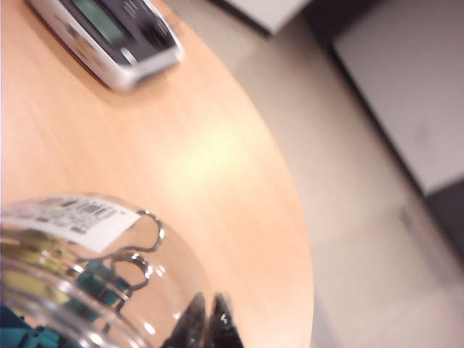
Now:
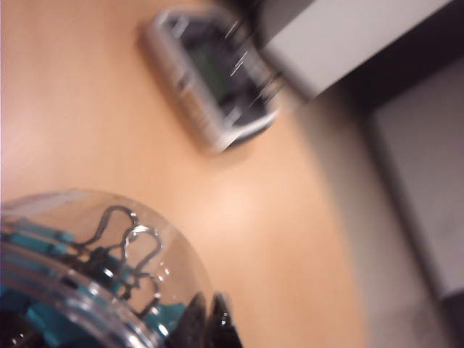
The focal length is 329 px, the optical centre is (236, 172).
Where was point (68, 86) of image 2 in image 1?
out of view
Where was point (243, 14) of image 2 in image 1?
out of view
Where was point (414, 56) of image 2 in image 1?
out of view
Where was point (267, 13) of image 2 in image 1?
out of view
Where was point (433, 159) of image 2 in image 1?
[400, 72]
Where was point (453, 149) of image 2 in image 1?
[419, 59]
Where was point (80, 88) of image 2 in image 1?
out of view
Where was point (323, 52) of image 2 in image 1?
out of view
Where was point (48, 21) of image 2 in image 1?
out of view
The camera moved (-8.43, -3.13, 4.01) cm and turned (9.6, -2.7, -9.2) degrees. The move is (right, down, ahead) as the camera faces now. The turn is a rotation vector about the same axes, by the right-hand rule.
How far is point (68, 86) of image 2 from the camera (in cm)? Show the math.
Same point in image 1: out of view, so can't triangulate
Estimated depth ≈ 28.8 cm
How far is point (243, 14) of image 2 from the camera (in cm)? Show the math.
Same point in image 1: out of view, so can't triangulate
Estimated depth ≈ 321.1 cm
